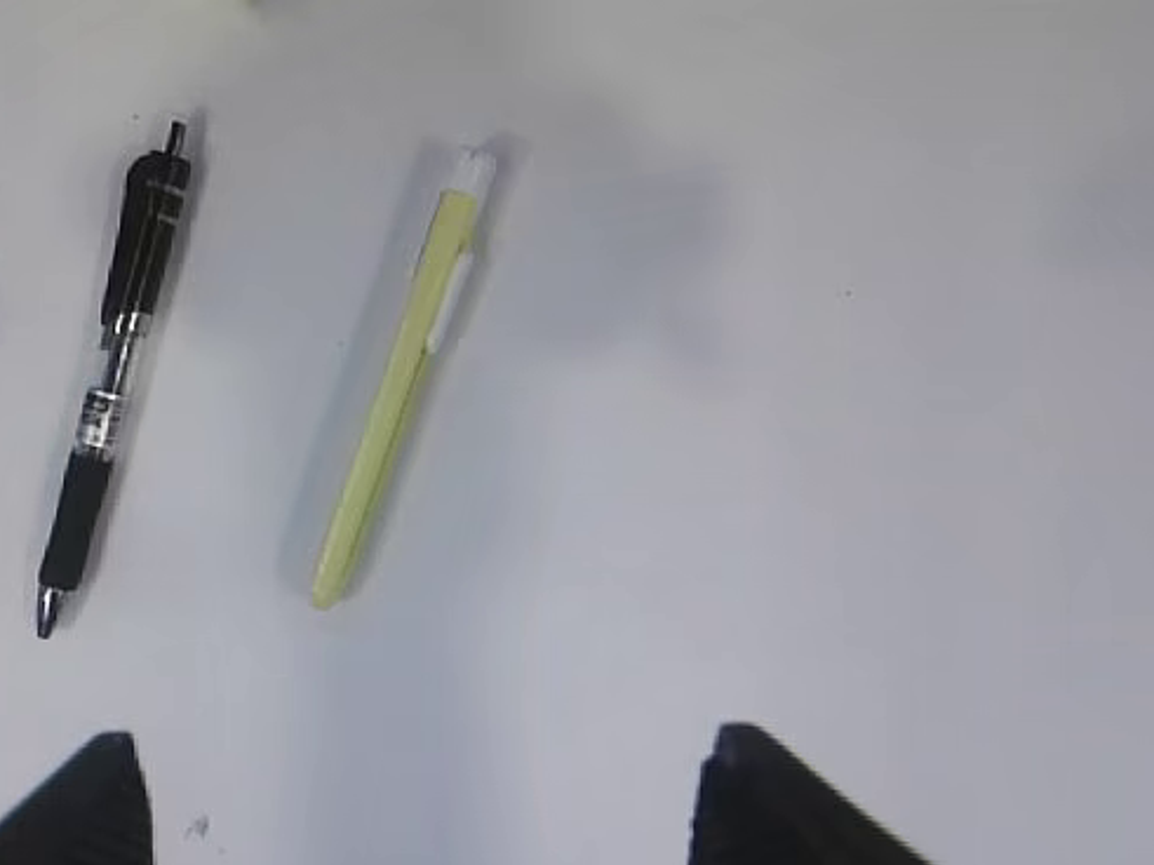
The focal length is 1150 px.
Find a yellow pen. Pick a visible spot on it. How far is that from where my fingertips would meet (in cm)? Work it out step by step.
Where the fingertips would meet: at (413, 761), depth ≈ 12.1 cm
Yellow pen: at (445, 264), depth ≈ 29.8 cm
Ahead = object depth - fingertip depth = 29.8 - 12.1 = 17.7 cm
Right of the fingertips ≈ 0.6 cm
Down from the fingertips ≈ -9.1 cm
Total distance = √(ahead² + right² + down²) = √(17.7² + 0.6² + (-9.1)²) = 19.9 cm
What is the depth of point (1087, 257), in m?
0.288
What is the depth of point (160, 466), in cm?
32.7
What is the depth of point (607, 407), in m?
0.308
